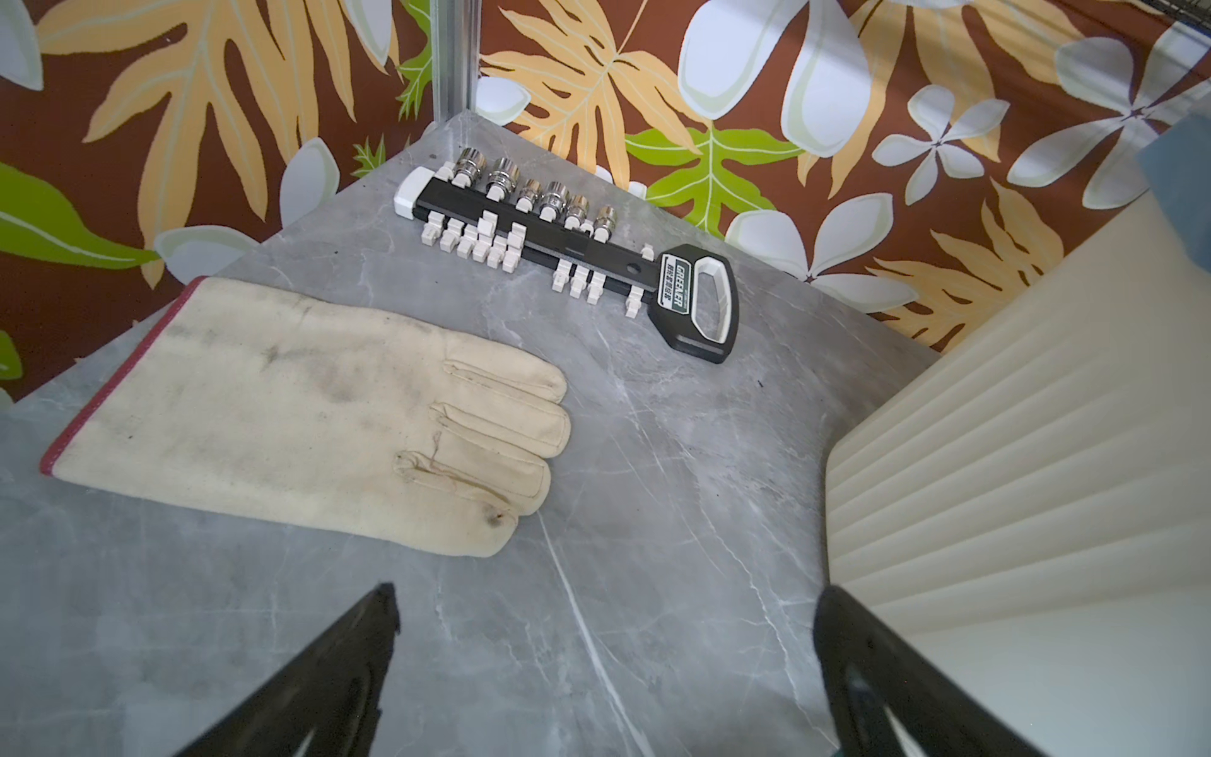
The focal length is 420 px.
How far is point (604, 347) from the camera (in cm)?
35.3
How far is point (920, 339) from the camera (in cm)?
52.6
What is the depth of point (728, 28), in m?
0.392
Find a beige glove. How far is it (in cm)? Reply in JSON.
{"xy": [287, 408], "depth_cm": 24.2}
